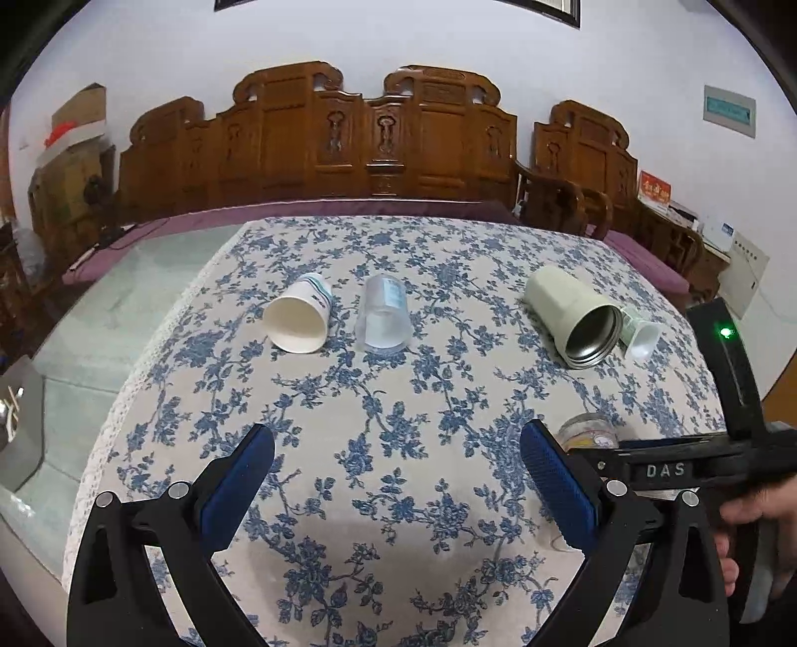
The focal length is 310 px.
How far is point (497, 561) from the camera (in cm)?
17.0
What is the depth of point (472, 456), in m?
0.240
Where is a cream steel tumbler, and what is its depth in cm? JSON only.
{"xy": [573, 316], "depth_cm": 29.3}
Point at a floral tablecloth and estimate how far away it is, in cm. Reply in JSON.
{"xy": [399, 397], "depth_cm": 28.7}
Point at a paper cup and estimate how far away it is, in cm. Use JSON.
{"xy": [299, 318], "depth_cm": 30.5}
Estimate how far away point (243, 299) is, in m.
0.397
